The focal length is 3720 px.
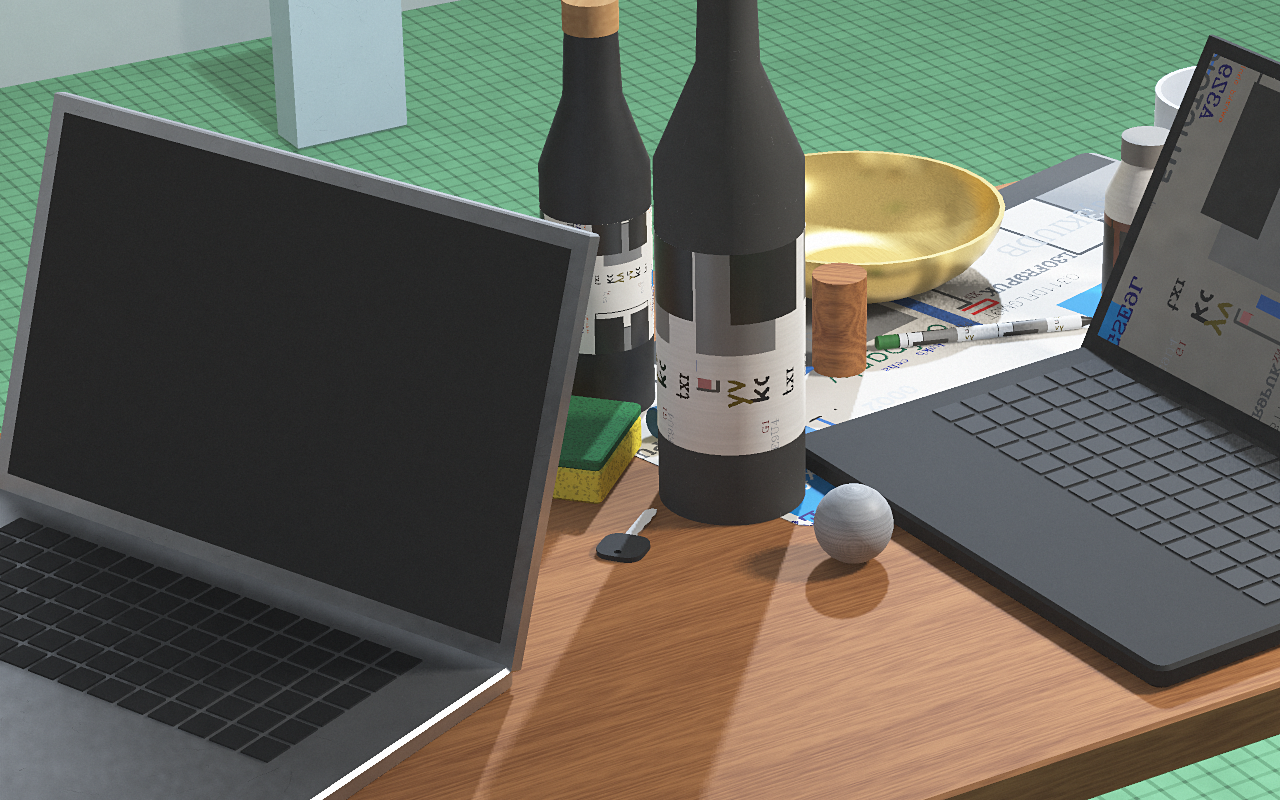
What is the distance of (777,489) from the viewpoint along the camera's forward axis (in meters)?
1.894

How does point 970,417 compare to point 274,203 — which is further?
point 970,417

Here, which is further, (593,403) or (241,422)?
(593,403)

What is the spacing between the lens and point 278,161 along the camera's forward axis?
1813 millimetres

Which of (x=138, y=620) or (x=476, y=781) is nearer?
(x=476, y=781)

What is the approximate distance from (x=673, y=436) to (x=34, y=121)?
2.660m

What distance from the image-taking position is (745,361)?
185.6 centimetres

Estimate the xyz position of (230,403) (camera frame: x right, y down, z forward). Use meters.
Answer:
(-0.202, 0.002, 1.835)

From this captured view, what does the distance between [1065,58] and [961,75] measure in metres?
0.141

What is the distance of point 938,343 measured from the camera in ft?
6.848

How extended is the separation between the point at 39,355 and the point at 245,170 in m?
0.166

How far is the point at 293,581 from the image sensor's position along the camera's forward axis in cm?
181.6

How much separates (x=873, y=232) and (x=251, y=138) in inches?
87.77

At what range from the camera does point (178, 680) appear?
1738 millimetres

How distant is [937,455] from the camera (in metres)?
1.936

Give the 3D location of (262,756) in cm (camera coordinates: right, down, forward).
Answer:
(-17.0, 16.1, 167.4)

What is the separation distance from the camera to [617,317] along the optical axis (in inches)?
78.09
